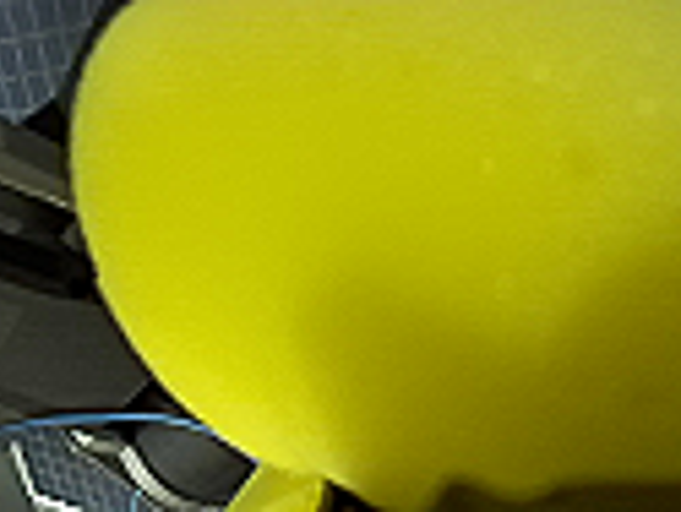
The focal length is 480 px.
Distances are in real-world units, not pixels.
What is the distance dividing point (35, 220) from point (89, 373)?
83mm

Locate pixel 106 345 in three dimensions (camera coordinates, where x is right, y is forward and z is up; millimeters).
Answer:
(-113, 222, -44)

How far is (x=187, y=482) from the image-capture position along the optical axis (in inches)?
11.15

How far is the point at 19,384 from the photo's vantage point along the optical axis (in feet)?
0.781

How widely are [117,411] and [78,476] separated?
1.116 meters

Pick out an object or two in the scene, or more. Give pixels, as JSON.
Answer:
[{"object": "bright yellow soft sponge", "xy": [438, 231]}]

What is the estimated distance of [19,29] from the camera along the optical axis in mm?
704

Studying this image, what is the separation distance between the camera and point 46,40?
2.272ft

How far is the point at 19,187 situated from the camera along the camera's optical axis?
204 millimetres

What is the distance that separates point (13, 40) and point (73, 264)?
2.405ft

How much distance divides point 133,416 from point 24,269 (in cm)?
10.8

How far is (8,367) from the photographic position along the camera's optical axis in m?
0.227

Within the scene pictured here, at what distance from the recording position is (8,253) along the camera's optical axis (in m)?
0.187

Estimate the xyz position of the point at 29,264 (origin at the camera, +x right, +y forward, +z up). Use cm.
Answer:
(-13.0, 19.1, -0.3)

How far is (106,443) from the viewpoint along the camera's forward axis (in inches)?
11.22
